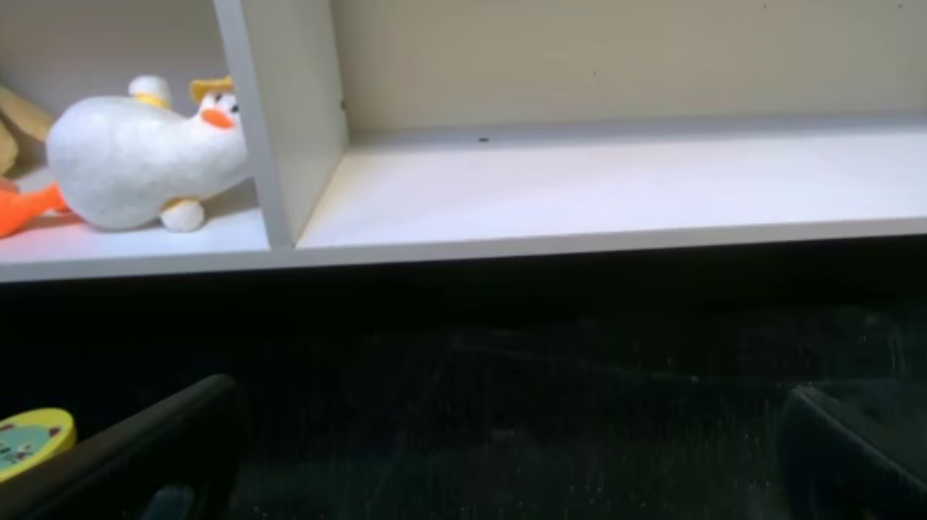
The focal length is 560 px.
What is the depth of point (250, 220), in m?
0.33
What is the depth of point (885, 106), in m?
0.51
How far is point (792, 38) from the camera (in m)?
0.47
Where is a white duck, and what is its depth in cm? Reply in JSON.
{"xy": [144, 161], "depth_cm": 30.1}
